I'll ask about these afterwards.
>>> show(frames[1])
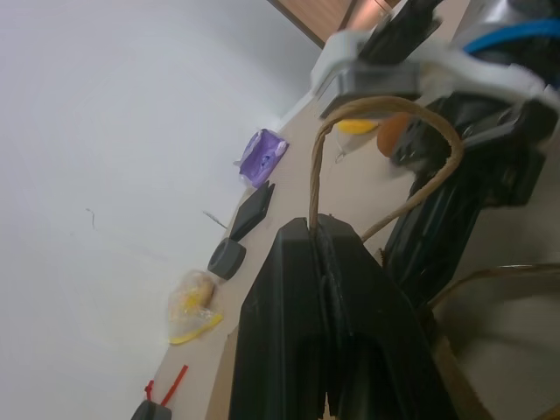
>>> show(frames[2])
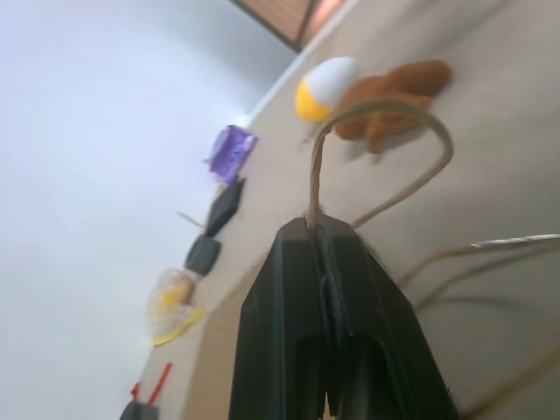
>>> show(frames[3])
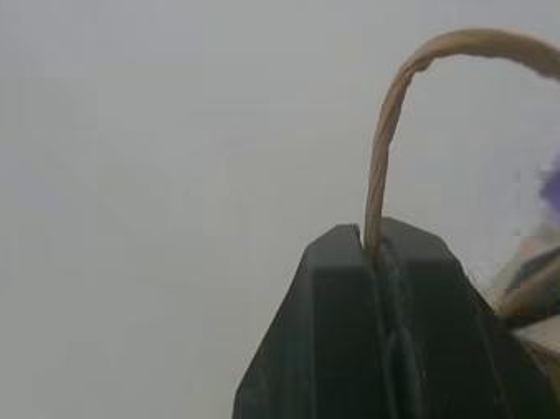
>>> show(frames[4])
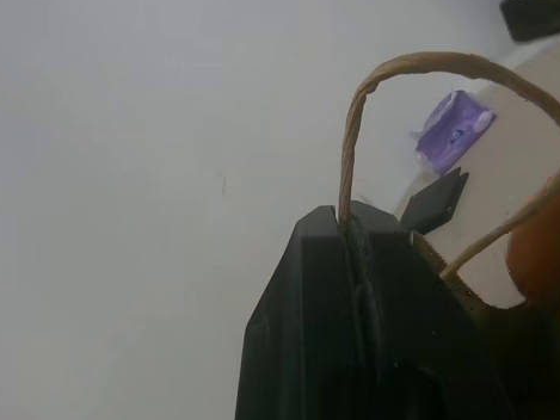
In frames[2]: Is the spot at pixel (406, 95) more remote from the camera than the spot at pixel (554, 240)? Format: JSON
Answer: {"answer": true}
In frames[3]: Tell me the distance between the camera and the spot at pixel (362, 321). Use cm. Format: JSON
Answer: {"answer_cm": 7.0}
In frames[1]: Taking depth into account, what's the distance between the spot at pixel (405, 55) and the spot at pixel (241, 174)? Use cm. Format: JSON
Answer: {"answer_cm": 62.8}
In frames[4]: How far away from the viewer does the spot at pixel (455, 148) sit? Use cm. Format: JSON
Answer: {"answer_cm": 66.2}
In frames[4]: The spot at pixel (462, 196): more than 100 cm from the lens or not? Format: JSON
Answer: {"answer": false}
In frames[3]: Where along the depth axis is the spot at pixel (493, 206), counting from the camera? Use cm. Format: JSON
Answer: {"answer_cm": 74.5}
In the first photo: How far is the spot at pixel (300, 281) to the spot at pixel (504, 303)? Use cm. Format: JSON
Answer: {"answer_cm": 14.9}
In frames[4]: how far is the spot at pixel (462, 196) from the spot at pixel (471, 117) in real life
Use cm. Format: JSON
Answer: {"answer_cm": 16.3}
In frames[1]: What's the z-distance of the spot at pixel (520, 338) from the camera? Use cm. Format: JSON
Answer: {"answer_cm": 15.1}
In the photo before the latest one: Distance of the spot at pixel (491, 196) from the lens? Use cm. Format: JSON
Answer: {"answer_cm": 74.8}
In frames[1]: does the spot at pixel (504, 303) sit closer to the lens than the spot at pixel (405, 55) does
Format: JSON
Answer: {"answer": false}
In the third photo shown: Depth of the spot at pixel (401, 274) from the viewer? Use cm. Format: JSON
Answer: {"answer_cm": 7.4}
